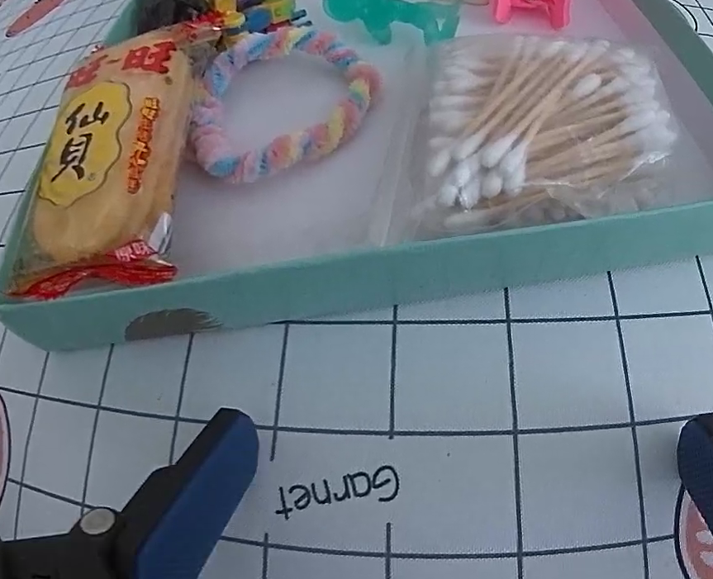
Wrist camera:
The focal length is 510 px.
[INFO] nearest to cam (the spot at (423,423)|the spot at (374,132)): spot at (423,423)
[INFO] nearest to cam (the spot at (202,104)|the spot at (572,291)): spot at (572,291)
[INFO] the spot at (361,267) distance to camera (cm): 11.2
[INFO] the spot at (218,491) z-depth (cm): 9.5
